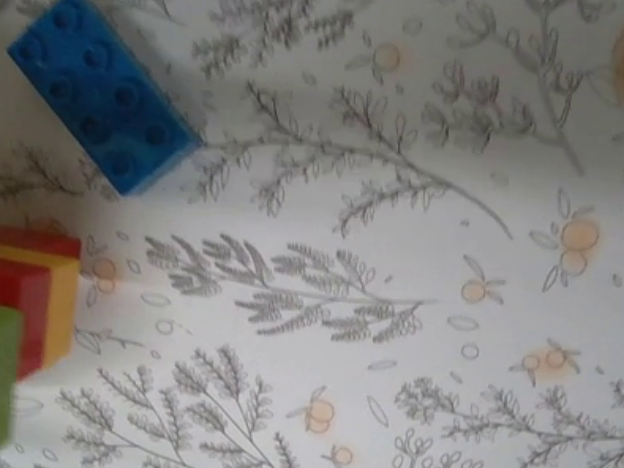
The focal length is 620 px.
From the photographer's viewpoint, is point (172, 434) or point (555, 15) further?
point (172, 434)

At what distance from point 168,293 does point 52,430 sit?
0.077 metres

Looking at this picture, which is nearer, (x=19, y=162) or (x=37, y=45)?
(x=37, y=45)

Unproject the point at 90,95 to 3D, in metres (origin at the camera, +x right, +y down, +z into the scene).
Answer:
(-0.075, -0.046, 0.211)

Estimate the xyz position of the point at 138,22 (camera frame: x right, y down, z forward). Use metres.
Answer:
(-0.063, -0.076, 0.228)

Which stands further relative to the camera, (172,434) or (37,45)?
(172,434)

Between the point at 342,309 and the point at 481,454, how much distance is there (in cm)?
7.9

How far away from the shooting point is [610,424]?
0.230 metres

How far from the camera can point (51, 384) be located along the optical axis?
242 millimetres

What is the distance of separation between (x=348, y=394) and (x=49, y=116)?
0.154 metres

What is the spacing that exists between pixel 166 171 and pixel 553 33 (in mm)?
144

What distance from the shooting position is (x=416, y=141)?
8.90 inches

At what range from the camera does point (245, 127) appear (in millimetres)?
229

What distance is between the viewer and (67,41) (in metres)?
0.211

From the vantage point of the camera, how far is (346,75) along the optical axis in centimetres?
22.6

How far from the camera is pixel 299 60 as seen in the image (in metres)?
0.226

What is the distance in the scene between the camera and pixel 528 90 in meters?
0.222
